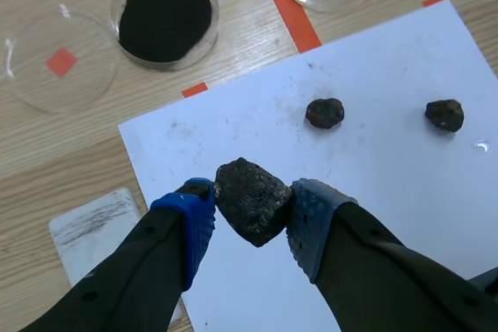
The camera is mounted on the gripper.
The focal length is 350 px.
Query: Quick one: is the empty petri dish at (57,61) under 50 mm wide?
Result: No
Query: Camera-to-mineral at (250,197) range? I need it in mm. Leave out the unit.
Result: 138
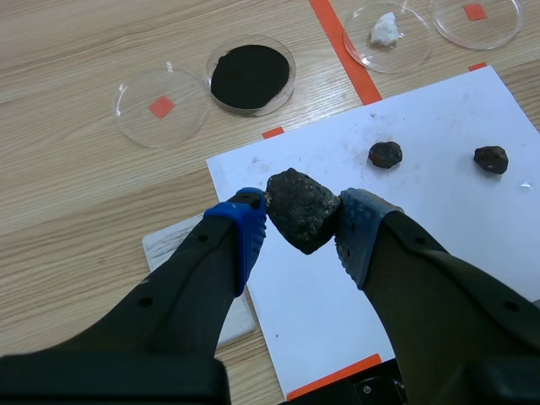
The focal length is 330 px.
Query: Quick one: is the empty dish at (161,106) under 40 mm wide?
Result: No
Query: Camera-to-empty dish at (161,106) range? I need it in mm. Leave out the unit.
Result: 325
